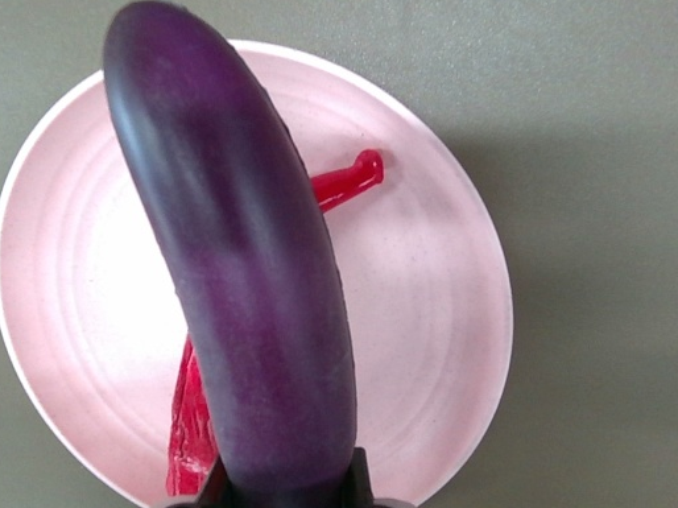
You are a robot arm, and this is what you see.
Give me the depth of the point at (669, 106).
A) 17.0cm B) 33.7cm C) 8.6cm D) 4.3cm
A)
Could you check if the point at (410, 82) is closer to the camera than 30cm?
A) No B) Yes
B)
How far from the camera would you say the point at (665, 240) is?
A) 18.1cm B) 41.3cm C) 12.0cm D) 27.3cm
A)
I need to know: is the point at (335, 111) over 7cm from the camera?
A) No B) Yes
B)
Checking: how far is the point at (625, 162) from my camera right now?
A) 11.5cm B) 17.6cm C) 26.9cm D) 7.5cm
B)
